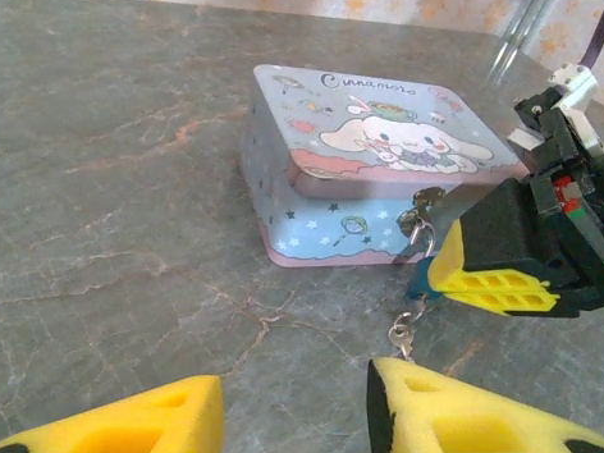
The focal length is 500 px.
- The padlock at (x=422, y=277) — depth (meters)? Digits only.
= 0.302
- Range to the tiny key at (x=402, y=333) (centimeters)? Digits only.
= 30.5
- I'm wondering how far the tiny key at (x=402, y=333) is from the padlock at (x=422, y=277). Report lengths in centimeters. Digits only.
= 3.6
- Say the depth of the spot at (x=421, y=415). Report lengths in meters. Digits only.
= 0.073
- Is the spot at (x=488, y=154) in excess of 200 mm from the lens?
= yes
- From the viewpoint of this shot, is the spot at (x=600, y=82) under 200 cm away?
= yes
